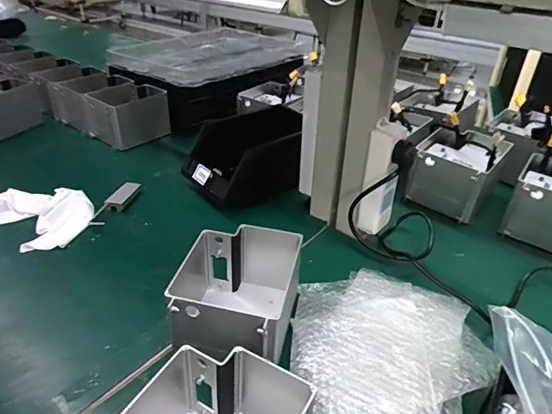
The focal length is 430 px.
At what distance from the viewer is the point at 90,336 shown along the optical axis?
53.2 cm

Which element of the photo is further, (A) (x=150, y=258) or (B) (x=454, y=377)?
(A) (x=150, y=258)

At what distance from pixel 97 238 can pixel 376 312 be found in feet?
1.489

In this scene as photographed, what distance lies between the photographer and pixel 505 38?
0.706 m

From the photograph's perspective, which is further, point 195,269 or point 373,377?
point 195,269

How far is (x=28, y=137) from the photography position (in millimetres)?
983

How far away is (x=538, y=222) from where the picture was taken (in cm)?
69.7

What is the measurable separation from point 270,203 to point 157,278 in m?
0.268

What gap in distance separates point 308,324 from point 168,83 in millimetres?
701

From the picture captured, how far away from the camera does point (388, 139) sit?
23.47 inches

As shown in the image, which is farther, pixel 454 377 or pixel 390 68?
pixel 390 68

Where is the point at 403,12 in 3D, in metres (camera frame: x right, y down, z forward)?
(0.157, -0.240, 0.534)

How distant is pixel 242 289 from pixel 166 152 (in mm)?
465

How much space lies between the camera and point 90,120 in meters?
0.985

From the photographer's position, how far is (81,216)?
0.711 metres

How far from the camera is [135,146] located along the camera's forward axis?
99.2 centimetres

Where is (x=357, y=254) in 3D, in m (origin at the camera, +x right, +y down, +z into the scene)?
(0.129, 0.075, 0.684)

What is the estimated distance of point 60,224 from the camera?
69.7cm

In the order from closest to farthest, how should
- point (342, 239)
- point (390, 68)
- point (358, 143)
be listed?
point (390, 68) < point (358, 143) < point (342, 239)

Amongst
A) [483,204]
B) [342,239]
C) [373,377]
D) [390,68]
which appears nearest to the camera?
[373,377]

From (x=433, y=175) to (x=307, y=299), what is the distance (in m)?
0.341

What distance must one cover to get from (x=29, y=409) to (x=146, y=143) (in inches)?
26.38

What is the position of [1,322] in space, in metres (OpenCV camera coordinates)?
(-0.357, 0.150, 0.541)
